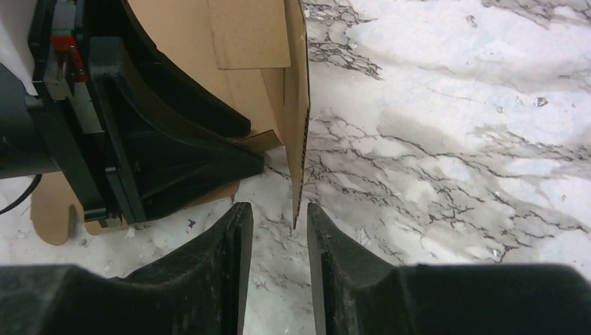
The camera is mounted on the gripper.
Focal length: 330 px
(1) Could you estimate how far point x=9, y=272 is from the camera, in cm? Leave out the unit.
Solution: 3.3
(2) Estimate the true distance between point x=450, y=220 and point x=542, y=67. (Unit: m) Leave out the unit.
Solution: 0.126
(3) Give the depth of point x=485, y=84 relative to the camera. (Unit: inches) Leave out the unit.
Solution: 8.7
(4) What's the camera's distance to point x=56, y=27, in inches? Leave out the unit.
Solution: 4.6
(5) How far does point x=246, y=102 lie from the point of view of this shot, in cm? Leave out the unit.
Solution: 24.9
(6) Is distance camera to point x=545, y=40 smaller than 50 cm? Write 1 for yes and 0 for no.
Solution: 1
